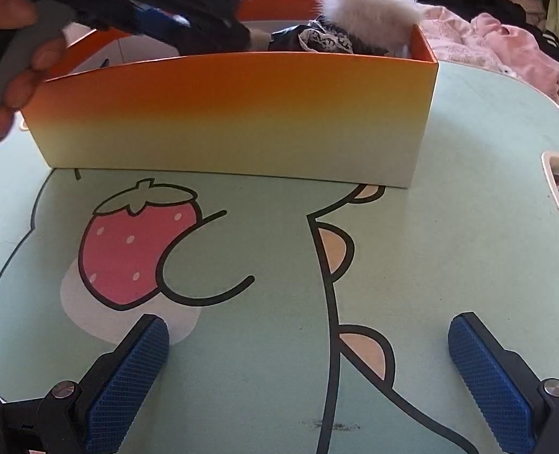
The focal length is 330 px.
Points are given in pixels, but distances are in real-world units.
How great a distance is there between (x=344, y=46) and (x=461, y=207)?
9.9 centimetres

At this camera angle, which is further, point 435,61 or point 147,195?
point 147,195

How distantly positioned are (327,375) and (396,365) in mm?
25

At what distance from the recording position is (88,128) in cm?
15.9

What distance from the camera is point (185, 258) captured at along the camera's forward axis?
141mm

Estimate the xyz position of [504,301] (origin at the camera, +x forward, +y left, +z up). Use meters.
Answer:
(0.111, -0.092, -0.031)

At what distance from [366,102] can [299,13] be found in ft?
0.42

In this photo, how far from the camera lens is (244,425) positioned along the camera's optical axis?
9.5 centimetres

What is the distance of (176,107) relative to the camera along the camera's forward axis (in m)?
0.14

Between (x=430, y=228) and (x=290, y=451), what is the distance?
11.0 cm

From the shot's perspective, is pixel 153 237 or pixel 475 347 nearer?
pixel 475 347

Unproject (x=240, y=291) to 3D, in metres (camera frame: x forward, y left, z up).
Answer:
(0.129, 0.015, -0.025)

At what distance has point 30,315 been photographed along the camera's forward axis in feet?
0.41

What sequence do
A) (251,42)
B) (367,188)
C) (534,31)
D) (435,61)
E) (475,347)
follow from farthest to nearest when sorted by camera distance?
(534,31) → (367,188) → (251,42) → (435,61) → (475,347)

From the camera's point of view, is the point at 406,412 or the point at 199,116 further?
the point at 199,116

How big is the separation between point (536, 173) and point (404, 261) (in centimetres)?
11.9

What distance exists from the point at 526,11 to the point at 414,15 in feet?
3.59

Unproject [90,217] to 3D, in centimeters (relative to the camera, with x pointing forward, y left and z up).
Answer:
(16.4, 10.6, 0.5)

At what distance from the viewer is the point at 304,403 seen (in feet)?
0.32

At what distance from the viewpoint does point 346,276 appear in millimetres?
128

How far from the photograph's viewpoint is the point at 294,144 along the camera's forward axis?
0.483 feet

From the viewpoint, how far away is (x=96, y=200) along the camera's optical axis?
0.566 ft

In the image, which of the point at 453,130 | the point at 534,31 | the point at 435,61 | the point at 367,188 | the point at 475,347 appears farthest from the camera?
the point at 534,31
